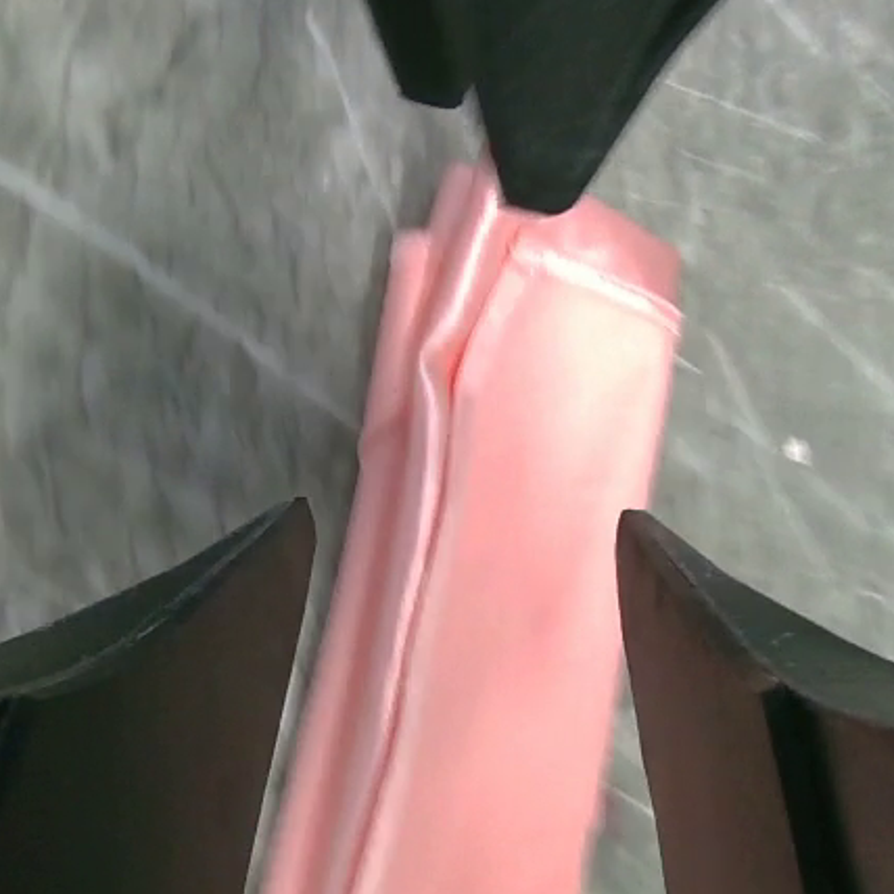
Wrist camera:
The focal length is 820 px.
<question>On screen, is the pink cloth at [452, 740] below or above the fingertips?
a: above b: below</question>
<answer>b</answer>
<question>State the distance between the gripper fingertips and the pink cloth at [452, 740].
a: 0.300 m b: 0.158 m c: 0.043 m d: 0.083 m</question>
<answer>d</answer>
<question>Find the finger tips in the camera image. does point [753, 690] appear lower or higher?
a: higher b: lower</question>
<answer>b</answer>
